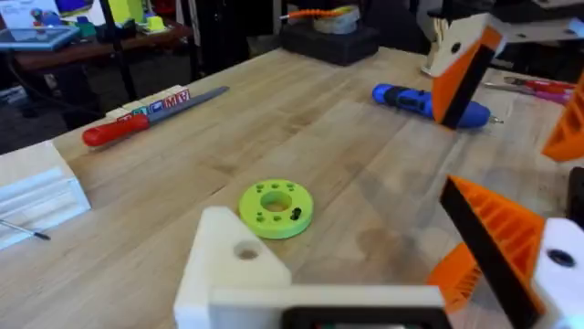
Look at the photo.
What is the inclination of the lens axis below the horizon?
~36°

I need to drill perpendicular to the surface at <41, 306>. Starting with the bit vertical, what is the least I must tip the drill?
~0°

